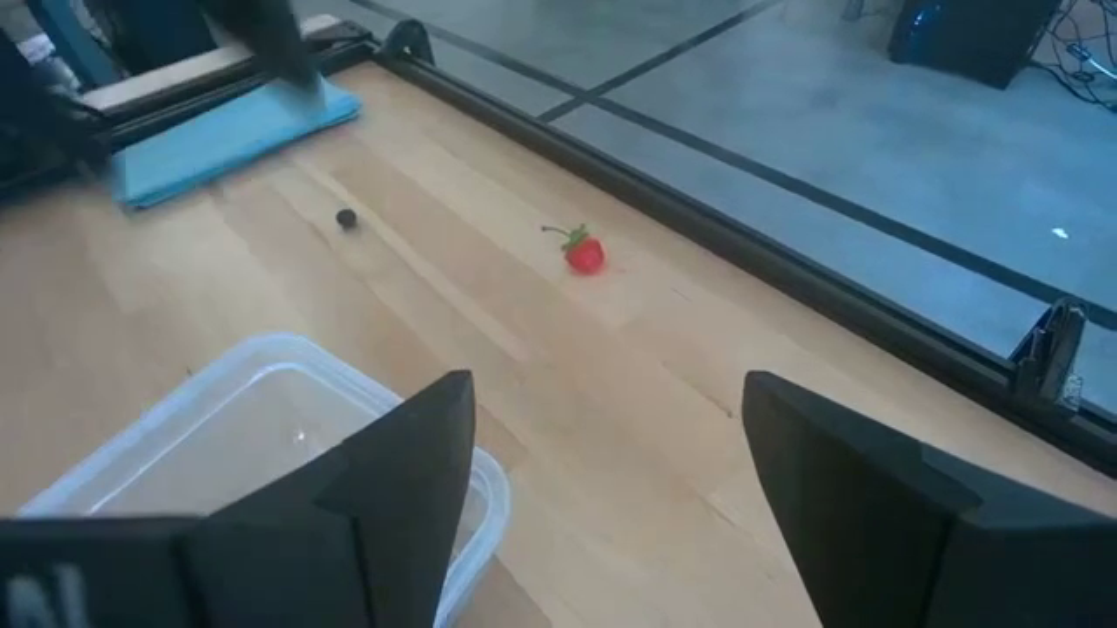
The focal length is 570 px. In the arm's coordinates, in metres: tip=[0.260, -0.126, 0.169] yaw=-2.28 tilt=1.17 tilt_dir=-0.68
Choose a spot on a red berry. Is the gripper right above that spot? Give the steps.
Red berry: pixel (585, 255)
Spot straight below the gripper: below the image
Error right in the image ≈ -0.005 m
Error up in the image ≈ 0.259 m
Image right, in the arm's axes = (cos(yaw), sin(yaw)) = (cos(-2.28), sin(-2.28)) = (-0.651, -0.759)
Image up, in the arm's axes = (-sin(yaw), cos(yaw)) = (0.759, -0.651)
Move = error right × image right + error up × image up = -0.005 × (-0.651, -0.759) + 0.259 × (0.759, -0.651) = (0.200, -0.165) m
New position = tip + move = (0.260, -0.126) + (0.200, -0.165) = (0.460, -0.291) m
Length of the move = √(0.200² + (-0.165)²) = 0.259 m
Lined up (within 0.02 m)? 0.259 ≥ 0.02, so no
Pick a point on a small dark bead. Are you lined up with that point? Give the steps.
Small dark bead: pixel (346, 217)
Spot straight below the gripper: below the image
Error right in the image ≈ -0.199 m
Error up in the image ≈ 0.325 m
Image right, in the arm's axes = (cos(yaw), sin(yaw)) = (cos(-2.28), sin(-2.28)) = (-0.651, -0.759)
Image up, in the arm's axes = (-sin(yaw), cos(yaw)) = (0.759, -0.651)
Move = error right × image right + error up × image up = -0.199 × (-0.651, -0.759) + 0.325 × (0.759, -0.651) = (0.376, -0.061) m
New position = tip + move = (0.260, -0.126) + (0.376, -0.061) = (0.636, -0.187) m
Length of the move = √(0.376² + (-0.061)²) = 0.381 m
Lined up (within 0.02 m)? 0.381 ≥ 0.02, so no
